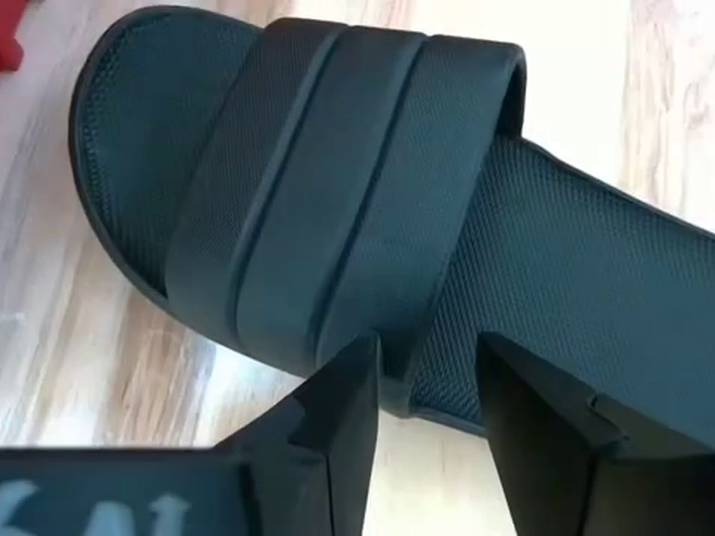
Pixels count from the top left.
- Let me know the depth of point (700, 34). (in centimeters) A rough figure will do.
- 20 centimeters
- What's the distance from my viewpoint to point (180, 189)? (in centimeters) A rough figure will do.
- 15 centimeters
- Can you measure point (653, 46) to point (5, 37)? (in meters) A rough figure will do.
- 0.25 meters
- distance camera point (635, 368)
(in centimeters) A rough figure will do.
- 13 centimeters
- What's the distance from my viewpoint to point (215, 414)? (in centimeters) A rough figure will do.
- 17 centimeters
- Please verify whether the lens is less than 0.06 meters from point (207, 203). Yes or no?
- no
